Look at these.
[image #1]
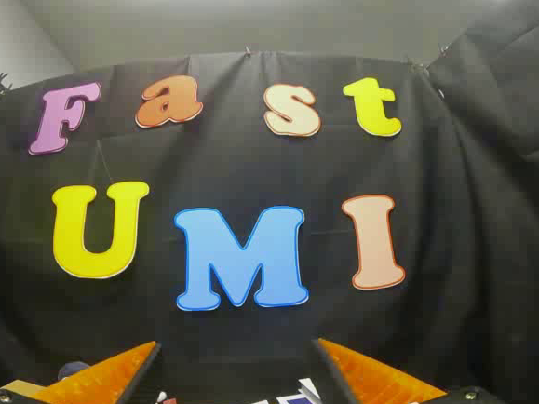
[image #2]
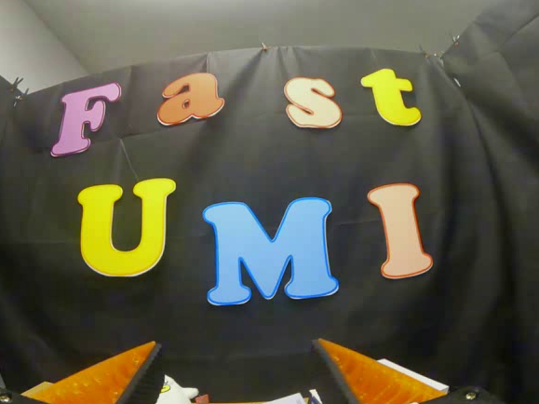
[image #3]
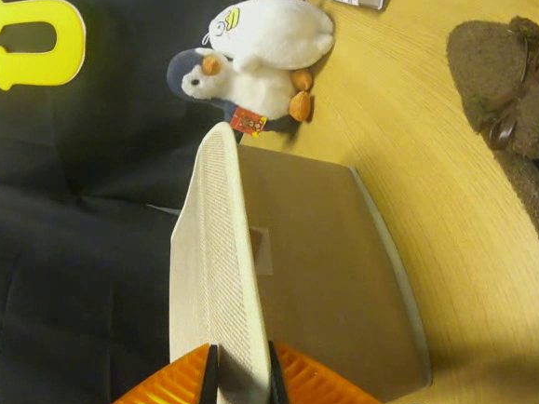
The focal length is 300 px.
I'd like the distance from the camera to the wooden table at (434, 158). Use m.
~0.24 m
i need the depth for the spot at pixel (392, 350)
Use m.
~0.19 m
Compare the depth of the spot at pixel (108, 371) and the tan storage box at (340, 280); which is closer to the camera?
The tan storage box at (340, 280)
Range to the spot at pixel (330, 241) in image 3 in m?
~0.23 m
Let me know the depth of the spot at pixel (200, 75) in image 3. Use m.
~0.40 m
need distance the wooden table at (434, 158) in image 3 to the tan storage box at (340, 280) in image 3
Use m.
~0.15 m
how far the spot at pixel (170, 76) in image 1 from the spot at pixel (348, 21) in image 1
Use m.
~1.64 m
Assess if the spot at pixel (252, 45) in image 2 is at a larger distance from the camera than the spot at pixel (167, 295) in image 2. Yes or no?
Yes
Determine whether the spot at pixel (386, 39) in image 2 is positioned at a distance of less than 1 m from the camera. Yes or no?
No
